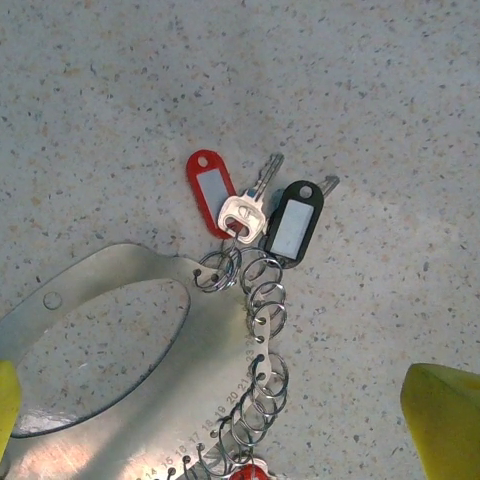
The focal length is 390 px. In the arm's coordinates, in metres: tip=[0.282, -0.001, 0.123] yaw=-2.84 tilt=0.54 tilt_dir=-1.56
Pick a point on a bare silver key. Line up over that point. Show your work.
Bare silver key: pixel (242, 209)
Spot straight below the gripper: (174, 313)
Error right in the image ~ 0.035 m
Error up in the image ~ 0.054 m
Image right, in the arm's axes = (cos(yaw), sin(yaw)) = (cos(-2.84), sin(-2.84)) = (-0.955, -0.297)
Image up, in the arm's axes = (-sin(yaw), cos(yaw)) = (0.297, -0.955)
Move = error right * image right + error up * image up = 0.035 * (-0.955, -0.297) + 0.054 * (0.297, -0.955) = (-0.017, -0.062) m
New position = tip + move = (0.282, -0.001) + (-0.017, -0.062) = (0.265, -0.063) m
Length of the move = sqrt((-0.017)**2 + (-0.062)**2) = 0.064 m
Lined up before moving (within 0.02 m)? 0.064 >= 0.02, so no
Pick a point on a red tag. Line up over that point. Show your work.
Red tag: pixel (209, 179)
Spot straight below the gripper: (174, 313)
Error right in the image ~ 0.018 m
Error up in the image ~ 0.071 m
Image right, in the arm's axes = (cos(yaw), sin(yaw)) = (cos(-2.84), sin(-2.84)) = (-0.955, -0.297)
Image up, in the arm's axes = (-sin(yaw), cos(yaw)) = (0.297, -0.955)
Move = error right * image right + error up * image up = 0.018 * (-0.955, -0.297) + 0.071 * (0.297, -0.955) = (0.004, -0.073) m
New position = tip + move = (0.282, -0.001) + (0.004, -0.073) = (0.286, -0.074) m
Length of the move = sqrt(0.004**2 + (-0.073)**2) = 0.073 m
Lined up before moving (within 0.02 m)? 0.073 >= 0.02, so no
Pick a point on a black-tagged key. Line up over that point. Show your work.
Black-tagged key: pixel (294, 219)
Spot straight below the gripper: (174, 313)
Error right in the image ~ 0.065 m
Error up in the image ~ 0.050 m
Image right, in the arm's axes = (cos(yaw), sin(yaw)) = (cos(-2.84), sin(-2.84)) = (-0.955, -0.297)
Image up, in the arm's axes = (-sin(yaw), cos(yaw)) = (0.297, -0.955)
Move = error right * image right + error up * image up = 0.065 * (-0.955, -0.297) + 0.050 * (0.297, -0.955) = (-0.047, -0.067) m
New position = tip + move = (0.282, -0.001) + (-0.047, -0.067) = (0.235, -0.068) m
Length of the move = sqrt((-0.047)**2 + (-0.067)**2) = 0.082 m
Lined up before moving (within 0.02 m)? 0.082 >= 0.02, so no
